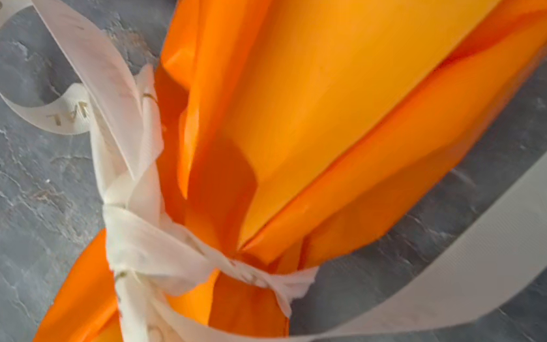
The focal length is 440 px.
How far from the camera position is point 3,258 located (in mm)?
215

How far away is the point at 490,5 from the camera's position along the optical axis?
11.3 cm

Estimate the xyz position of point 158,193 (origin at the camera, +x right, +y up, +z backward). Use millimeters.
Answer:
(-34, -6, -125)

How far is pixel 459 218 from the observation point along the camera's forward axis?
0.184 meters

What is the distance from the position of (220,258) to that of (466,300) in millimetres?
105

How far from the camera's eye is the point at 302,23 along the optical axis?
0.416 feet

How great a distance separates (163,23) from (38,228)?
0.384 ft

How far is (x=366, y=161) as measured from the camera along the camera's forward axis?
0.412 feet

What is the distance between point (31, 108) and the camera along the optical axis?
219 mm

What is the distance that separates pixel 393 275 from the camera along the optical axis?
0.610 feet

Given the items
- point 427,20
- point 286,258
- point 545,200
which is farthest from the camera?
point 545,200

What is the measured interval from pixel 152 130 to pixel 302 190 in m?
0.047

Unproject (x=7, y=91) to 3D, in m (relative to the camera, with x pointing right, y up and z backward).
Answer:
(-0.146, 0.041, -0.222)

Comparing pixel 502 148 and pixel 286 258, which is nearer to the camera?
pixel 286 258

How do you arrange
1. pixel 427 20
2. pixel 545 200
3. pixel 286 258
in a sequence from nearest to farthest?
pixel 427 20, pixel 286 258, pixel 545 200

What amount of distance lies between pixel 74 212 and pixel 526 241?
0.196 m

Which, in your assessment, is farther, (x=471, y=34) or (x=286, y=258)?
(x=286, y=258)

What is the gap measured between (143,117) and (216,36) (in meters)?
0.032

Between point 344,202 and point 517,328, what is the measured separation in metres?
0.096

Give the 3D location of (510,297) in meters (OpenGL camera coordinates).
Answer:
(0.087, -0.044, -0.179)

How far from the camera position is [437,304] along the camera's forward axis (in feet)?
0.600

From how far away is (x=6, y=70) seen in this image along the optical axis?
0.223 metres

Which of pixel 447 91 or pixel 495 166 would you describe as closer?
pixel 447 91
